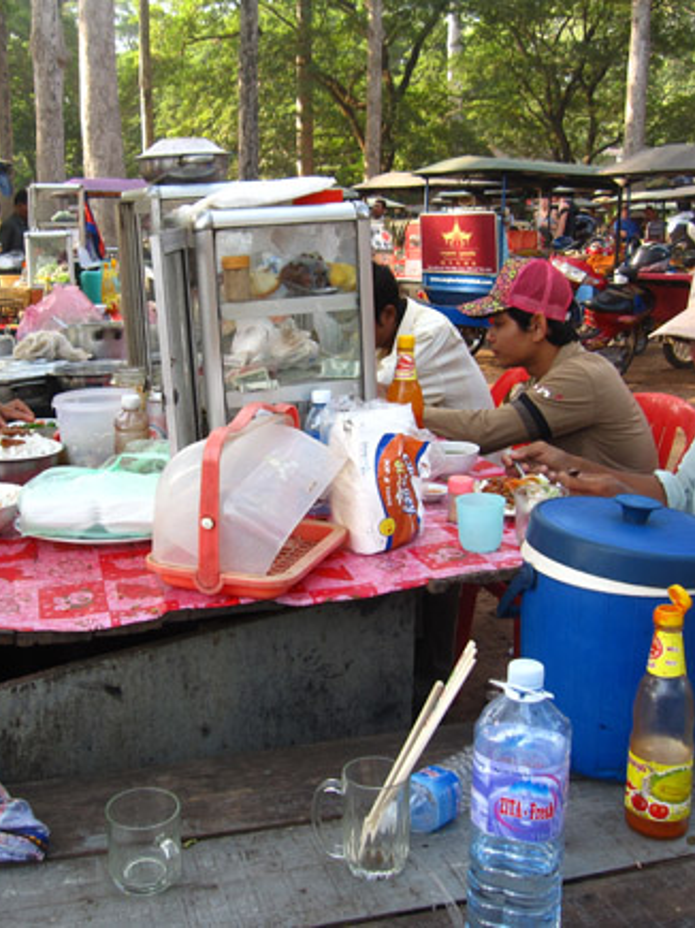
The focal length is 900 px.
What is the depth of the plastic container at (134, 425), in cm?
276.6
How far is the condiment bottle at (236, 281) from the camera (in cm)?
240.2
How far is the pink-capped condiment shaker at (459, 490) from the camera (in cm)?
239.6
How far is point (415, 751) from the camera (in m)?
1.382
